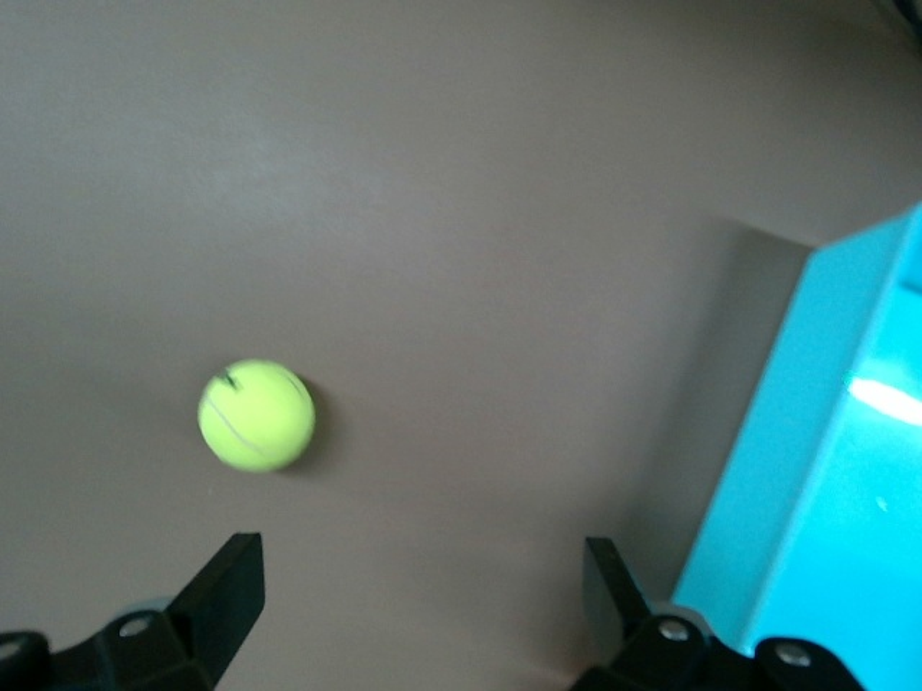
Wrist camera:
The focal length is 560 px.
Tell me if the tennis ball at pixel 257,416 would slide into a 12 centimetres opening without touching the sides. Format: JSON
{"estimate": true}
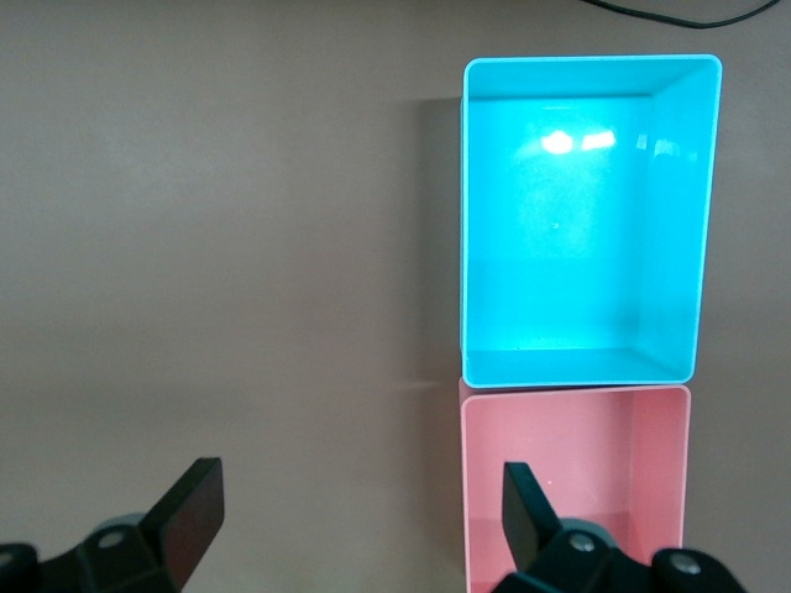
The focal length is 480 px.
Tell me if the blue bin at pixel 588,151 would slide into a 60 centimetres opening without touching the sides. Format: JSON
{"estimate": true}
